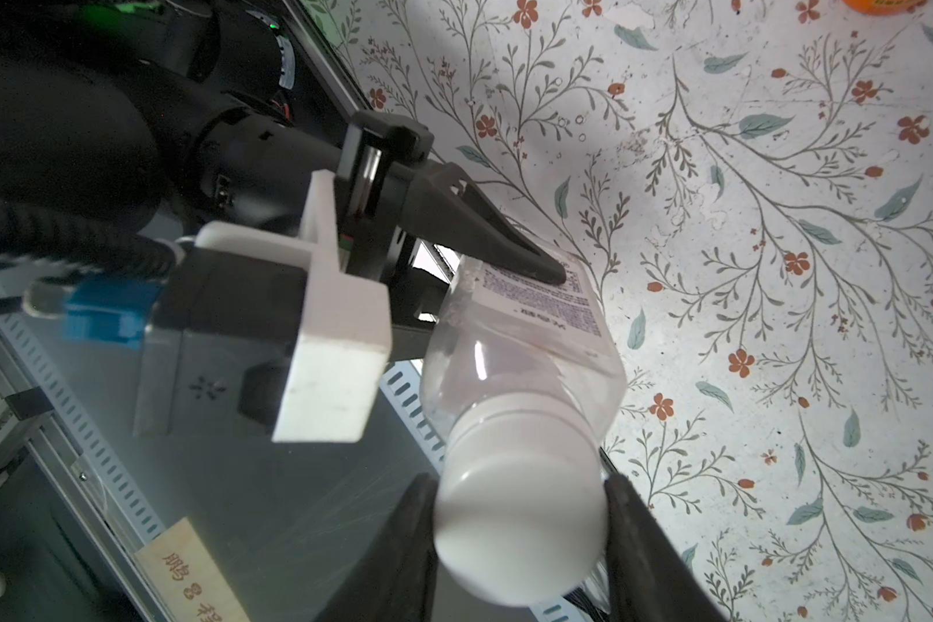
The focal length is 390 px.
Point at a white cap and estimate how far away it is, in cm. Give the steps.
Pixel: (519, 512)
Endpoints: (436, 499), (605, 499)
Size in pixels = 605 − 436 = 169 px
Physical size ≈ 3.5 cm
Depth = focal length × physical size ÷ size in pixels = 390 × 3.5 ÷ 169 = 8.1 cm
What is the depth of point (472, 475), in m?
0.078
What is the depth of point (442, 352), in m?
0.141
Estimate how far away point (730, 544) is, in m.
0.298
